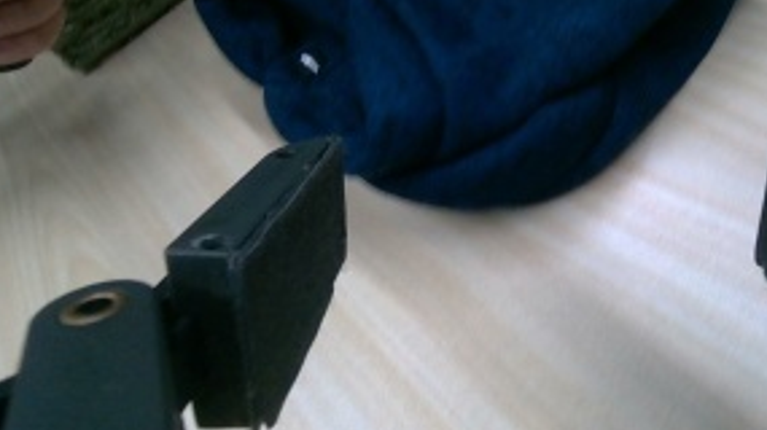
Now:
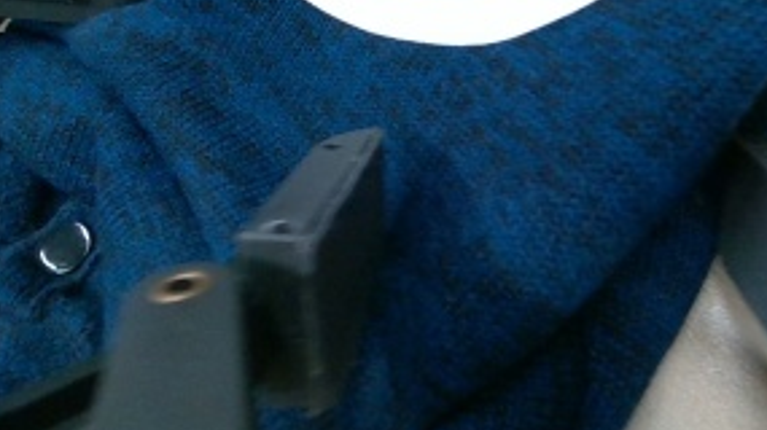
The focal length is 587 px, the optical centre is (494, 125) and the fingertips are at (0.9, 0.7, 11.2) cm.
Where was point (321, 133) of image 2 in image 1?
[477, 2]
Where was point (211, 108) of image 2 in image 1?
out of view
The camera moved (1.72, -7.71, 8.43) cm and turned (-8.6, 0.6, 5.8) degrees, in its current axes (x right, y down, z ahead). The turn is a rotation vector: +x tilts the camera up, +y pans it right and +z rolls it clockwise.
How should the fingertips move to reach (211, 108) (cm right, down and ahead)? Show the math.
Same point in image 1: out of view, so can't triangulate
Estimated depth ~ 10.2 cm
Right of the camera = (x - centre x) * depth / focal length = (211 - 494) * 10.2 / 587 = -4.9 cm
Down from the camera = (y - centre y) * depth / focal length = (108 - 125) * 10.2 / 587 = -0.3 cm
From the fingertips = (right, down, depth) - fingertips = (-4.9, -0.3, 10.2) - (0.9, 0.7, 11.2) = (-5.8, -1.0, -1.0) cm
Between the fingers? no
